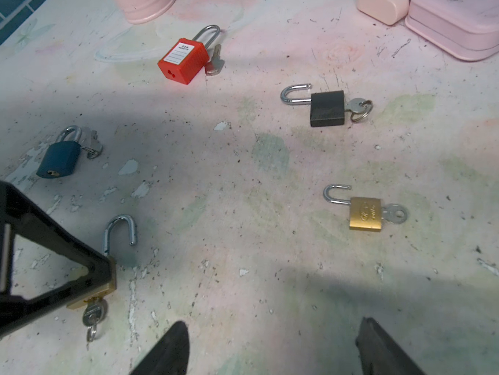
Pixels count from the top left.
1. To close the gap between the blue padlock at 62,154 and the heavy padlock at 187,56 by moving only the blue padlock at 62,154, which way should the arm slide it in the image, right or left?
right
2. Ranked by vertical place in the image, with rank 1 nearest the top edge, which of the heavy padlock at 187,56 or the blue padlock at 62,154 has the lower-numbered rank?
the heavy padlock
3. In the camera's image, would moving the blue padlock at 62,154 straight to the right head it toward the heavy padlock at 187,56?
yes
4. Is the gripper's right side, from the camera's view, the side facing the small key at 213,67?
no
